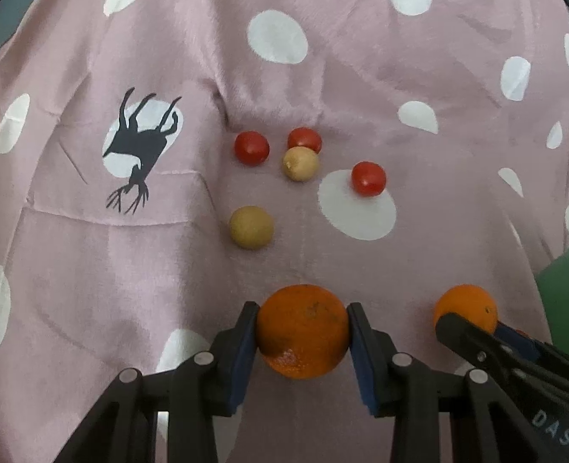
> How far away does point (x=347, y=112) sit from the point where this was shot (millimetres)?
216 mm
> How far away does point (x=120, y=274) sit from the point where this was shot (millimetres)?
133 mm
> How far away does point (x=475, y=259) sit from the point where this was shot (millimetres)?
193 mm
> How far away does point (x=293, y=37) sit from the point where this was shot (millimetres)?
214 mm
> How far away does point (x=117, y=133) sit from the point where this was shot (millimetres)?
169 mm
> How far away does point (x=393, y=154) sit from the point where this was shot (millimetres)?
234 mm
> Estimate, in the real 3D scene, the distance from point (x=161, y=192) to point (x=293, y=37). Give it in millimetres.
204 mm
